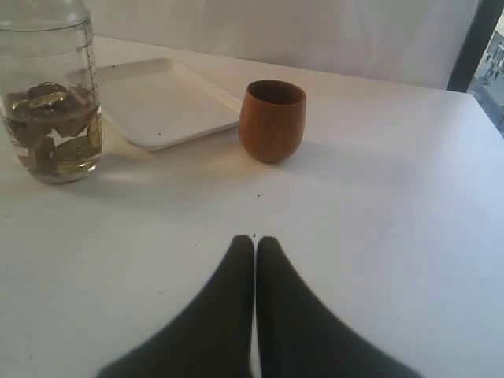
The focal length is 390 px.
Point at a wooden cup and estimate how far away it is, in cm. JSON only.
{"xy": [273, 109], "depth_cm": 39.5}
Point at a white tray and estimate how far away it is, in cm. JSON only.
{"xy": [158, 101], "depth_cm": 54.0}
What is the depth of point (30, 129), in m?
0.33
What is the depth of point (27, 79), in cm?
31.1
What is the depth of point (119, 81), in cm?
58.1
